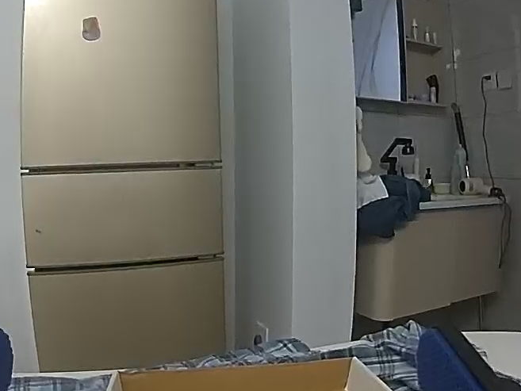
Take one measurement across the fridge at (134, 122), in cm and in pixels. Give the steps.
True size ≈ 51.4 cm
Edges: (21, 125), (219, 120)
Size in the image = √((219 - 21)² + (125 - 120)²) = 198 px
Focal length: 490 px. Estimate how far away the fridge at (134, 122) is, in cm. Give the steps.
Distance = focal length · true size / size in the image = 490 · 51.4 / 198 = 127.2 cm
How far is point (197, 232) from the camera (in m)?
1.290
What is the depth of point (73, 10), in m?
1.153
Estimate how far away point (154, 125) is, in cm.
124.1
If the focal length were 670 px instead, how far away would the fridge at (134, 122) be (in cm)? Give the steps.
Distance = focal length · true size / size in the image = 670 · 51.4 / 198 = 173.9 cm
